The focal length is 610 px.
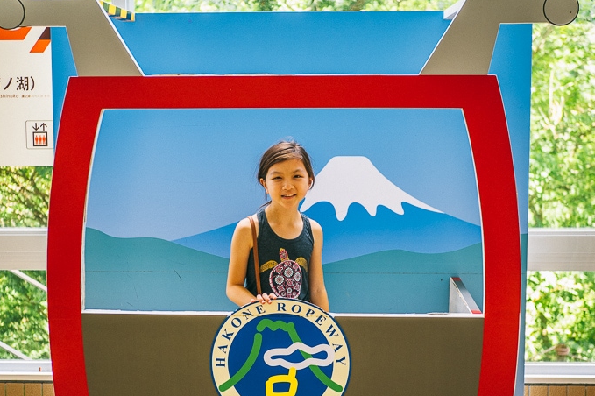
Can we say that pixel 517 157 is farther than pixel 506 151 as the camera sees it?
Yes

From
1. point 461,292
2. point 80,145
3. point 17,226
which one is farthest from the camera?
point 17,226

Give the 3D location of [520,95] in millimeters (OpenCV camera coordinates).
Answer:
(832, -382, 2300)

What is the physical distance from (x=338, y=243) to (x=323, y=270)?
0.12m

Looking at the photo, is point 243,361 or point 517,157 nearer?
point 243,361

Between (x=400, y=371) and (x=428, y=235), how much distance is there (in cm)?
76

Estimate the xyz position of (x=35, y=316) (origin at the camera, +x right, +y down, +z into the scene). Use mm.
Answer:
(-1323, 600, 3020)

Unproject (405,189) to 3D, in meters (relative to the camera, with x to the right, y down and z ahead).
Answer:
(0.41, -0.03, 2.31)

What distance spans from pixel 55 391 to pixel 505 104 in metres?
1.81

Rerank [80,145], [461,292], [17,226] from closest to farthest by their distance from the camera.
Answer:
[80,145]
[461,292]
[17,226]

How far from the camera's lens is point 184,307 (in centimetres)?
234

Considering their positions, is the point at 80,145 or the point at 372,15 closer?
the point at 80,145

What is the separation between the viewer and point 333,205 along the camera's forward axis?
233 cm

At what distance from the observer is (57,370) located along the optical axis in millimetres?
1670

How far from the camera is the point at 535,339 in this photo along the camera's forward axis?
3.03 meters

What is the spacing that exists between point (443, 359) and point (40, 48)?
7.14 feet

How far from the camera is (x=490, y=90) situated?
162 centimetres

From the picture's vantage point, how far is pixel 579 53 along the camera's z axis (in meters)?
2.93

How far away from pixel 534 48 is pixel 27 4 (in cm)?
225

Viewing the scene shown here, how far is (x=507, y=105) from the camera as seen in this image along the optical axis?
2294 millimetres

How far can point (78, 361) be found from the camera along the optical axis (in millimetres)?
1670

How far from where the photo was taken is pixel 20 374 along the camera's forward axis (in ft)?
9.61

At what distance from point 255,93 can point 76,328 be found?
2.66 feet
